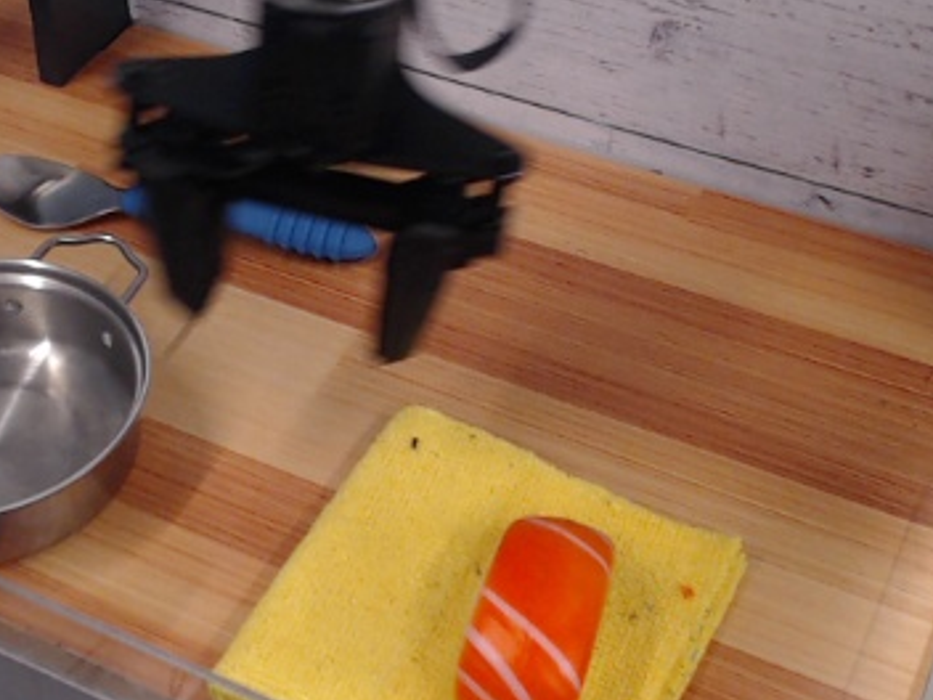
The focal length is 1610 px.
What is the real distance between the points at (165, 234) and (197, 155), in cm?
2.3
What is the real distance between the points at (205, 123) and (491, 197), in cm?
7.5
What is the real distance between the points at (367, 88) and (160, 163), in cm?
5.9
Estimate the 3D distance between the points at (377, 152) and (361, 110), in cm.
1.3
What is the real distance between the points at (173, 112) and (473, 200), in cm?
7.8
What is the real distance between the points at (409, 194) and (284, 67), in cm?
5.0
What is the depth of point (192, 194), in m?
0.40
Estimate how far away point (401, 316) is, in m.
0.41
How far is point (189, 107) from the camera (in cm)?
38.7
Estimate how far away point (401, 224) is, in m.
0.39
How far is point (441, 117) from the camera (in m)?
0.39
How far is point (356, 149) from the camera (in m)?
0.38
